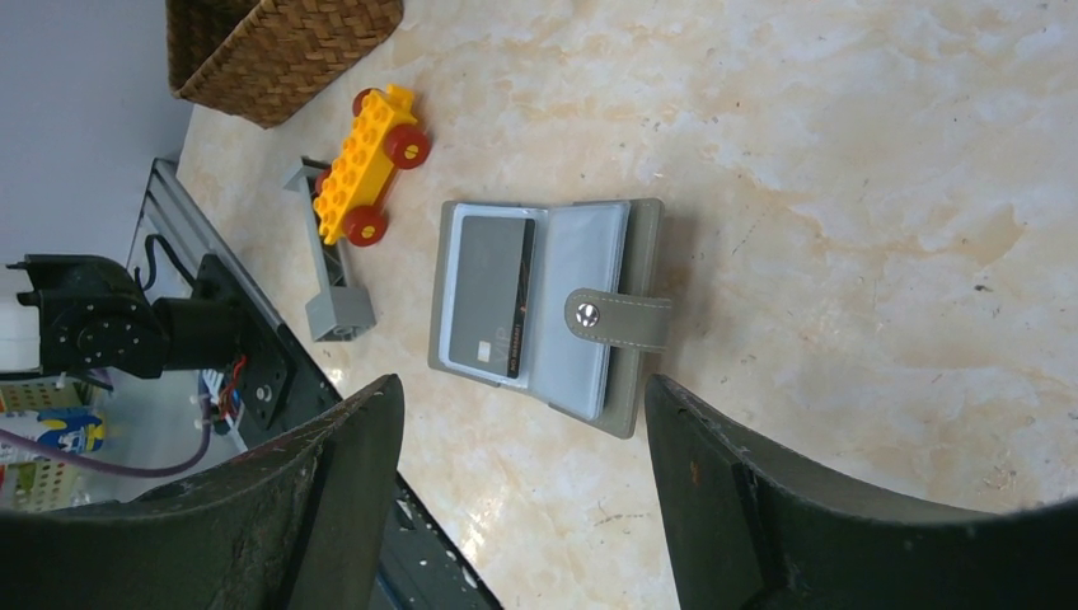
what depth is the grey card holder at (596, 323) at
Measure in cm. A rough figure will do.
22 centimeters.
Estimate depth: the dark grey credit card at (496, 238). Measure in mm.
303 millimeters.
